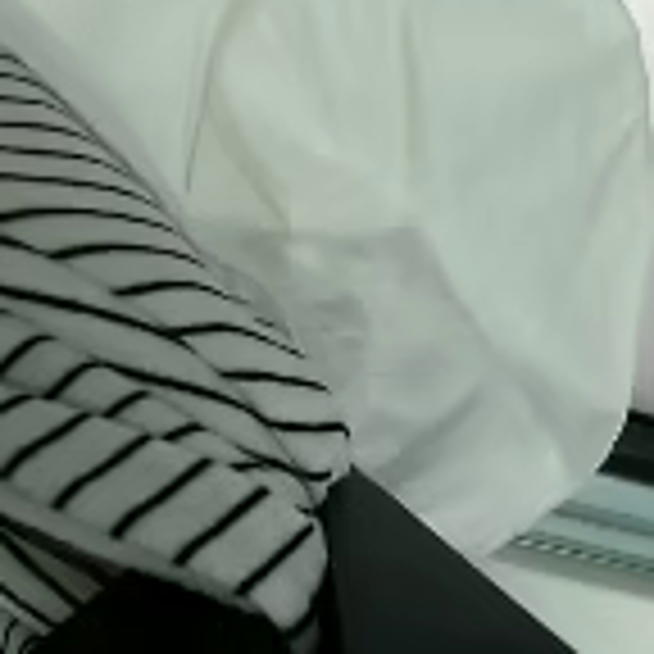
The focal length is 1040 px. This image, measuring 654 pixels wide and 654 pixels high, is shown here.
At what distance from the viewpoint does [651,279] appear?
1.129ft

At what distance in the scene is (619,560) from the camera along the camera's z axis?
0.40m

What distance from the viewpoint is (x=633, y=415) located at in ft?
1.21

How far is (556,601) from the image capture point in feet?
1.34

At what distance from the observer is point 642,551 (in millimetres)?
400
